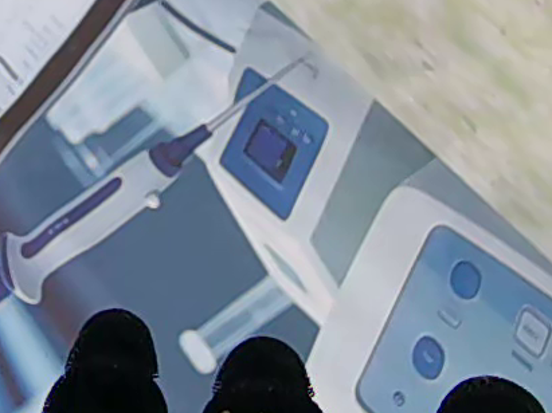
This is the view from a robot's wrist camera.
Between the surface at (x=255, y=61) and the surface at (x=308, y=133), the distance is 3.9 inches.
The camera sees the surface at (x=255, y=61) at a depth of 30.5 inches.
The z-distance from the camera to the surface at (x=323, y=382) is 25.9 inches.
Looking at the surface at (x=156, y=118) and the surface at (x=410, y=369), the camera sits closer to the surface at (x=410, y=369).
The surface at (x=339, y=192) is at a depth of 28.2 inches.
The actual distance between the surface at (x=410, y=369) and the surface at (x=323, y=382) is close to 2.7 inches.
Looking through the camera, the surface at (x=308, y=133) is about 29.2 inches away.
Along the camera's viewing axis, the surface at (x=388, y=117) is 29.2 inches out.
